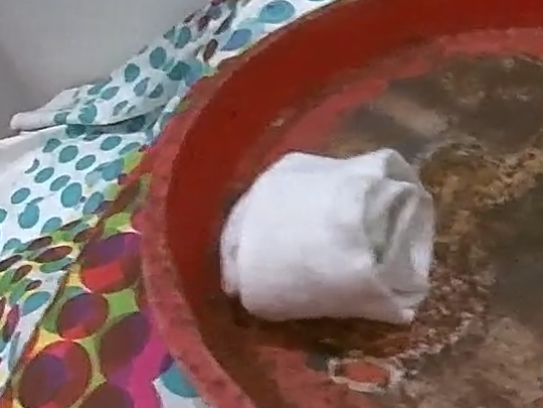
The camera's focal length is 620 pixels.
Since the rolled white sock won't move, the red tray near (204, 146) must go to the right in the image to meet it.
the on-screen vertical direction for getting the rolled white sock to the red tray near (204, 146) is up
